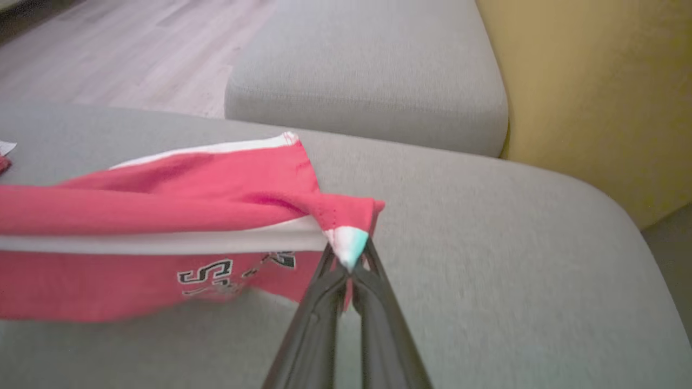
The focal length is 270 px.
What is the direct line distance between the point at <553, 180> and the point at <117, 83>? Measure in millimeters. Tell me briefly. Somewhere around 1552 millimetres.
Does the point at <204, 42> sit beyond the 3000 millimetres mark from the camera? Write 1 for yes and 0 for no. 0
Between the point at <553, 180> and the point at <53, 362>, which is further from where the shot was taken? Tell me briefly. Probably the point at <553, 180>.
